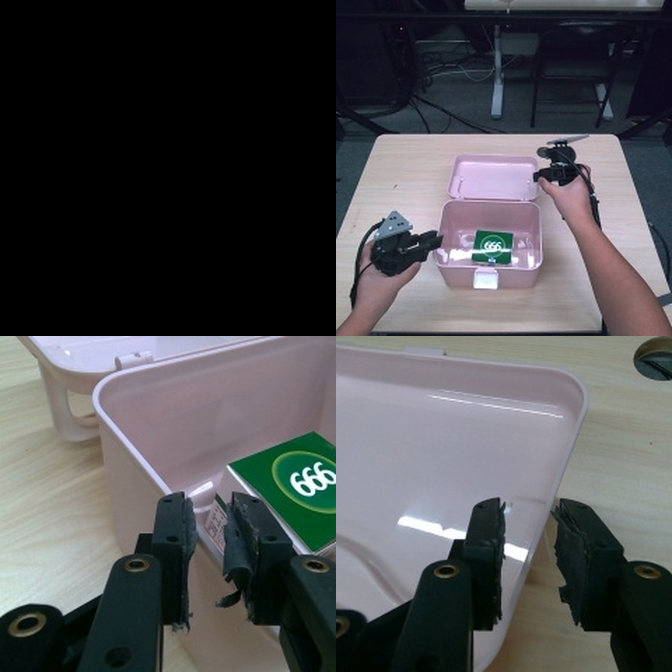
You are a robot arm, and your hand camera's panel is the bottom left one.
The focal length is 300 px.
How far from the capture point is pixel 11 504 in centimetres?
25.4

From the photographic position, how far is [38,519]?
248 mm

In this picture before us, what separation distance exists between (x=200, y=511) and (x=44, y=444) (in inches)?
6.47

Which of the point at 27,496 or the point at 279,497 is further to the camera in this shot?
the point at 27,496

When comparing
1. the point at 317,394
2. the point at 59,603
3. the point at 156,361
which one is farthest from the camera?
the point at 317,394

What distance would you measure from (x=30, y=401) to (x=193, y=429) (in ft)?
0.694

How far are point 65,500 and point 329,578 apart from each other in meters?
0.233

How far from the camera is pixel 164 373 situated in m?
0.171

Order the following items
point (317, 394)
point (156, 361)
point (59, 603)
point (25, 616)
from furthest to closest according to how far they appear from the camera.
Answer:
point (317, 394)
point (59, 603)
point (156, 361)
point (25, 616)

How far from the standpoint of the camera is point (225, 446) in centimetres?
25.7

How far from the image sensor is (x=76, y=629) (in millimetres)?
67

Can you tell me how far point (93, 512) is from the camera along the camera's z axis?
25.7 cm

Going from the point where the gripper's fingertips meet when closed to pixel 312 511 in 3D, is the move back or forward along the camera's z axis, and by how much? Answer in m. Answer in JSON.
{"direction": "forward", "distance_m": 0.062}

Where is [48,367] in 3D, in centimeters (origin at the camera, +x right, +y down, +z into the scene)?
(-6.9, -7.9, 18.0)

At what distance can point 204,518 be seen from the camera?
26.0 cm

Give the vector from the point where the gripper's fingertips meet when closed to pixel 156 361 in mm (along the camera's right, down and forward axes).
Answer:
(-22, -85, 54)

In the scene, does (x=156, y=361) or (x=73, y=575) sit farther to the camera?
(x=73, y=575)

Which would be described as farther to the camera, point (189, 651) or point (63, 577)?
point (63, 577)

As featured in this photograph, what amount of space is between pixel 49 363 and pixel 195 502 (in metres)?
0.153

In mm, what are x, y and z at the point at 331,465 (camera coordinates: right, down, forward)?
(111, -26, 201)

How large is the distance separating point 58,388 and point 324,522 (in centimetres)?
20.7

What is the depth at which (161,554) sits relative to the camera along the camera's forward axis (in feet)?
0.250

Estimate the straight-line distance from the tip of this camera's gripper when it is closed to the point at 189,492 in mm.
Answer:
161

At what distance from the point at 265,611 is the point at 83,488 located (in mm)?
222

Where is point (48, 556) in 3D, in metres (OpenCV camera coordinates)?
(-0.089, 0.039, 0.230)

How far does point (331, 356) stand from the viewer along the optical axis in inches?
9.34

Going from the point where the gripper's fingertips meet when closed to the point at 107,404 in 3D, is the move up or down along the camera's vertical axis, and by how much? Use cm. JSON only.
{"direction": "up", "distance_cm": 5.9}
